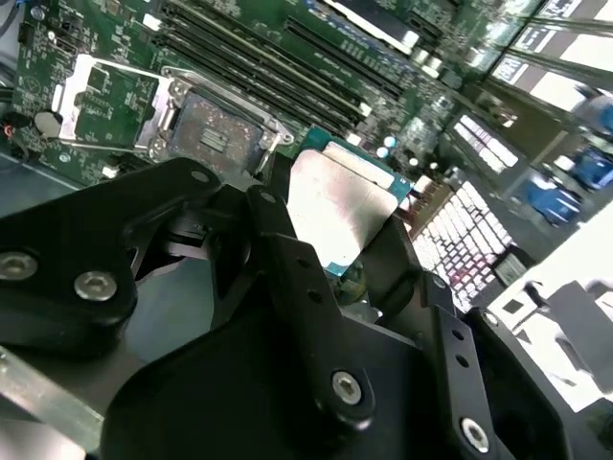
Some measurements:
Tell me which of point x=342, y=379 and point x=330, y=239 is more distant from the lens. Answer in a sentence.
Between point x=330, y=239 and point x=342, y=379, the one that lies farther from the camera is point x=330, y=239.
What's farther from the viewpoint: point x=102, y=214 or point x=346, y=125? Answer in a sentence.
For point x=102, y=214 versus point x=346, y=125, the deeper object is point x=346, y=125.
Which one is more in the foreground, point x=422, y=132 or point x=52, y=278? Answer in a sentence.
Of point x=422, y=132 and point x=52, y=278, the shallower in depth is point x=52, y=278.
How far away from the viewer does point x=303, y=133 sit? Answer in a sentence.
From where the picture was taken, point x=303, y=133 is about 0.283 m away.
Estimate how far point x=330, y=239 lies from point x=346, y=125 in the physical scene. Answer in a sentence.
The distance from point x=346, y=125 to point x=330, y=239 is 0.140 m.
